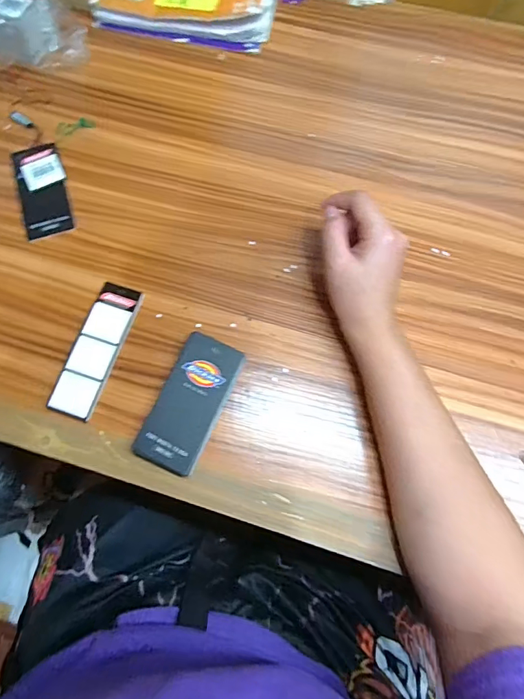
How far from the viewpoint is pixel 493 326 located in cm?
41.2

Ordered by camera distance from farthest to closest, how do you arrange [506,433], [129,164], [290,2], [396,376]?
[290,2], [129,164], [506,433], [396,376]

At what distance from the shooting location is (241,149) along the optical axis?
457 millimetres

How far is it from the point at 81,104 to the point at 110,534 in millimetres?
458

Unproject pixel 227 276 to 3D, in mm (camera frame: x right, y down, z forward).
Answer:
(-33, -70, 410)

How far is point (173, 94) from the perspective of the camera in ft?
1.534

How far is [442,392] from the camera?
0.396m

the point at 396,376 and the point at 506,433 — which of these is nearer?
the point at 396,376

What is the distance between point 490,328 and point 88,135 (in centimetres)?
44.4

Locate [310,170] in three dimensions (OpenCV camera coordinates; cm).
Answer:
(5.0, -18.9, 44.8)

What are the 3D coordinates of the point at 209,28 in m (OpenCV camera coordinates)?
(-0.062, -0.378, 0.478)

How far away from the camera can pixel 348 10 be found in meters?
0.507

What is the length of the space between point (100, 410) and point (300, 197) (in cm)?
27.8

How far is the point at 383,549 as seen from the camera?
1.152ft

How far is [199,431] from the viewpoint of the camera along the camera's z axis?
0.359 meters

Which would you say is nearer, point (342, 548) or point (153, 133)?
point (342, 548)

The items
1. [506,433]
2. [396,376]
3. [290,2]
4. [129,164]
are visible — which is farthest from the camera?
[290,2]

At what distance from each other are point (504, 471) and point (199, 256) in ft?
1.048

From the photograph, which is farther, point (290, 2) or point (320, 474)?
point (290, 2)

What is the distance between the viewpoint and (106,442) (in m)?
0.363

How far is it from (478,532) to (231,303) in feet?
0.825

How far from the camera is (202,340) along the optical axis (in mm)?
375

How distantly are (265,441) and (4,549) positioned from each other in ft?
3.556
